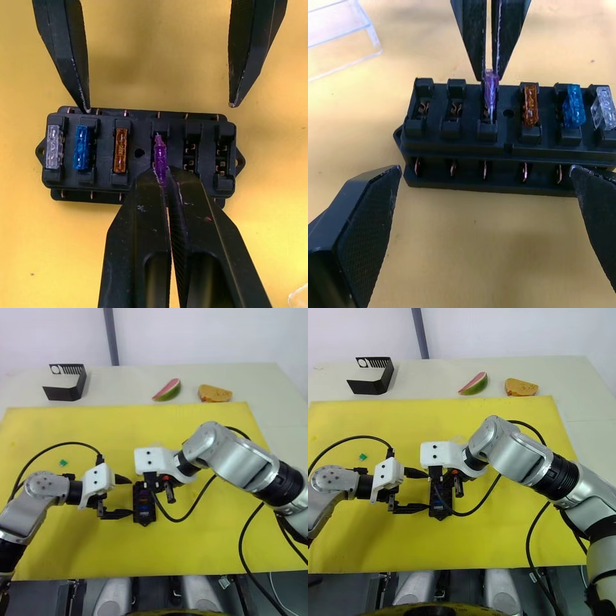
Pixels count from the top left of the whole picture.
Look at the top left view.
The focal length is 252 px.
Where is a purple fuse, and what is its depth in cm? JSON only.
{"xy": [158, 164], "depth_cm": 10.0}
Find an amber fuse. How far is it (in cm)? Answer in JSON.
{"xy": [121, 149], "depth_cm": 12.4}
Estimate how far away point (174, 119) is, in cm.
12.7
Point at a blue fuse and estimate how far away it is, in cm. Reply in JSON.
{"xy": [82, 147], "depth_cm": 12.3}
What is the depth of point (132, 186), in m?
0.077
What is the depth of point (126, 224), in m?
0.064
